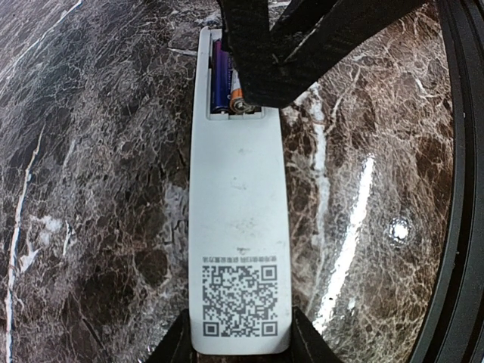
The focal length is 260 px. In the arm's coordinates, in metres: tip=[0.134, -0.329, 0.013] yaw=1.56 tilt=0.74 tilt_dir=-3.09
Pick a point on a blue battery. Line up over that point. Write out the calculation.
Blue battery: at (221, 58)
Spot straight below the gripper: (241, 320)
Gap right in the image ≈ -0.006 m
Gap up in the image ≈ 0.113 m
Image right, in the arm's axes = (cos(yaw), sin(yaw)) = (cos(1.56), sin(1.56)) = (0.011, 1.000)
Image up, in the arm's axes = (-sin(yaw), cos(yaw)) = (-1.000, 0.011)
Move = gap right × image right + gap up × image up = -0.006 × (0.011, 1.000) + 0.113 × (-1.000, 0.011) = (-0.113, -0.005) m
Goal = tip + move = (0.134, -0.329) + (-0.113, -0.005) = (0.021, -0.334) m
Length of the move = √((-0.113)² + (-0.005)²) = 0.113 m
Already lined up (within 0.02 m)? 0.113 ≥ 0.02, so no
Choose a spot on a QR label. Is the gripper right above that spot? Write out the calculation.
QR label: at (239, 293)
Spot straight below the gripper: (241, 320)
Gap right in the image ≈ 0.000 m
Gap up in the image ≈ 0.013 m
Image right, in the arm's axes = (cos(yaw), sin(yaw)) = (cos(1.56), sin(1.56)) = (0.011, 1.000)
Image up, in the arm's axes = (-sin(yaw), cos(yaw)) = (-1.000, 0.011)
Move = gap right × image right + gap up × image up = 0.000 × (0.011, 1.000) + 0.013 × (-1.000, 0.011) = (-0.013, 0.000) m
Goal = tip + move = (0.134, -0.329) + (-0.013, 0.000) = (0.121, -0.329) m
Length of the move = √((-0.013)² + 0.000²) = 0.013 m
Lined up (within 0.02 m)? 0.013 < 0.02, so yes
